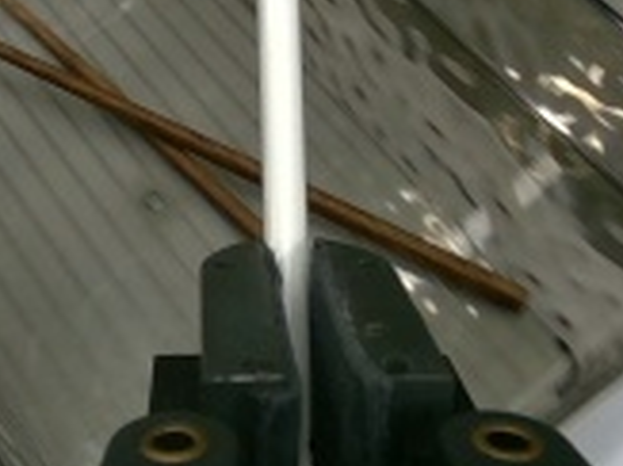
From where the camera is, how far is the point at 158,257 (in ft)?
0.872

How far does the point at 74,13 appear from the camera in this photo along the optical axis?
304 millimetres

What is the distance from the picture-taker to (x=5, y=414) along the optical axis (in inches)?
9.49

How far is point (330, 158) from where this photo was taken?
0.927ft

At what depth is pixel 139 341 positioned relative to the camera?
25.4 cm

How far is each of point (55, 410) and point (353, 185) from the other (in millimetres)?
120

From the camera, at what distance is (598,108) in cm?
24.5

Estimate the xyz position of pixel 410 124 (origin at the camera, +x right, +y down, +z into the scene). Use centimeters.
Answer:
(3.1, -3.5, 27.6)

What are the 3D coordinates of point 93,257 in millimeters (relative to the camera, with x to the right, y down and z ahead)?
(-71, 8, 265)

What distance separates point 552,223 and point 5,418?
0.176 m

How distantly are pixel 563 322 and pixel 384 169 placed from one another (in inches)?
2.92

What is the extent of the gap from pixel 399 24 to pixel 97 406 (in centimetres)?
15.9

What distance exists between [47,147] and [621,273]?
189 millimetres

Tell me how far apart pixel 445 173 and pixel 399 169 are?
0.016 metres

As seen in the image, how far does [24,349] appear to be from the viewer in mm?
251

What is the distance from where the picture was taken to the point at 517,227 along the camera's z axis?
26.4 centimetres

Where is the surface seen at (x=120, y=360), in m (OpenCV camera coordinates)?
(-0.059, 0.040, 0.251)

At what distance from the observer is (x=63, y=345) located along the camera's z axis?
0.252m
